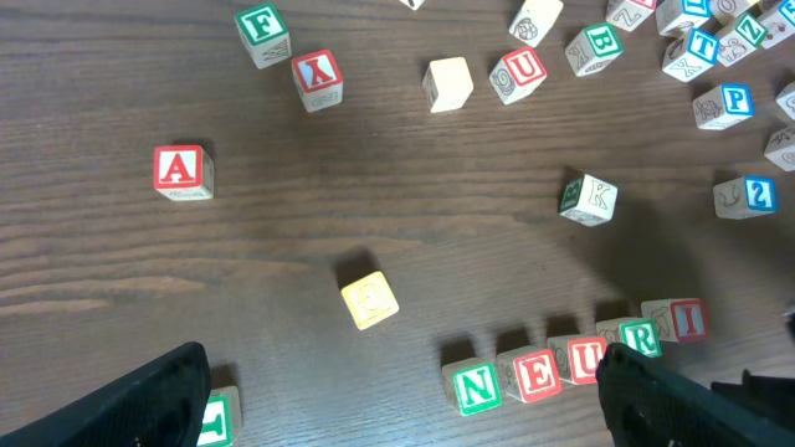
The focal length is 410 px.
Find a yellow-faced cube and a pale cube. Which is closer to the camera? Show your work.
Yellow-faced cube: pixel (370, 302), depth ≈ 27.0 cm
Pale cube: pixel (517, 76), depth ≈ 32.5 cm
Depths: 27.0 < 32.5
Closer: yellow-faced cube
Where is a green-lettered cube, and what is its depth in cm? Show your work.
Pixel: (263, 31)
Opposite edges: (243, 43), (286, 26)
Span in the image = √((286 − 243)² + (43 − 26)²) = 46 px
True span ≈ 3.4 cm
Depth = focal length × true span ÷ span in the image = 410 × 3.4 ÷ 46 = 30.3 cm
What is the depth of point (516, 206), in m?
0.335
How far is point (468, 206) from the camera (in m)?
0.328
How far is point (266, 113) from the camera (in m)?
0.315
